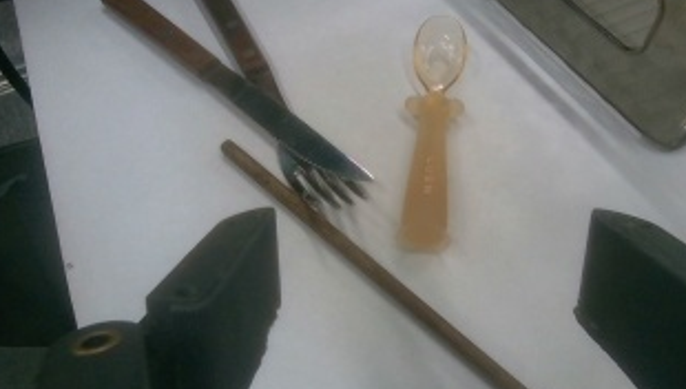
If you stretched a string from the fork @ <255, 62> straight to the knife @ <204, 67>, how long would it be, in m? roughly 0.026 m
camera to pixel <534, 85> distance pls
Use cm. roughly 23.8 cm
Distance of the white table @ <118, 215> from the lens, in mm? roughly 211 mm
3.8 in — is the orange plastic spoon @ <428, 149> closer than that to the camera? no
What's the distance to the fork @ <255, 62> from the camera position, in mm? roughly 247 mm
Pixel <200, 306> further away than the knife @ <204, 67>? no
